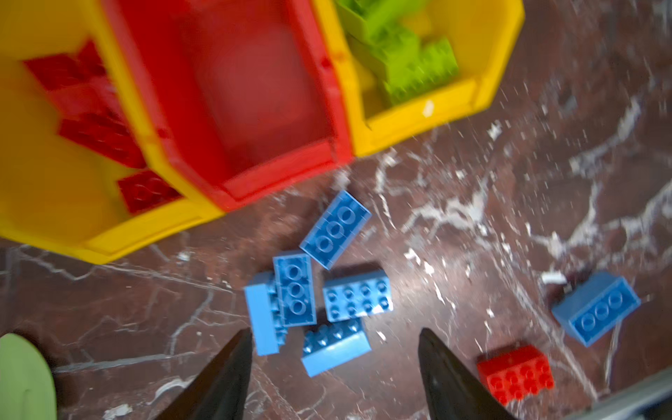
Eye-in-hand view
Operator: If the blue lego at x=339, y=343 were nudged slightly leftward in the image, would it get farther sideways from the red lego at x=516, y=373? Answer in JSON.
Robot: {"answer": "yes"}
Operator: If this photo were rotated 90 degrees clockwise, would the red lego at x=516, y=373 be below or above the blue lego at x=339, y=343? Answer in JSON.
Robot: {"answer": "below"}
